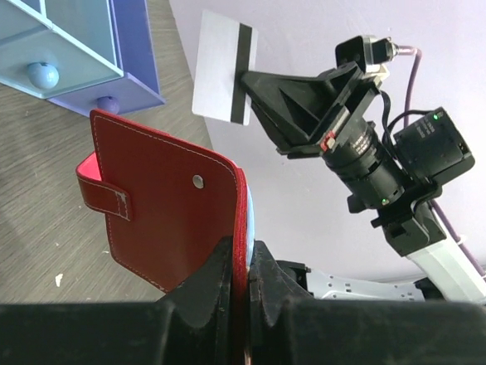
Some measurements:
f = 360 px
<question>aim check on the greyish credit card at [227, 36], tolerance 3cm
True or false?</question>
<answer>True</answer>
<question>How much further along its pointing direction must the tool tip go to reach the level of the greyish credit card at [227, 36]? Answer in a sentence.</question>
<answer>The forward distance from the fingertips along the gripper's pointing direction to the greyish credit card at [227, 36] is 8.3in.</answer>
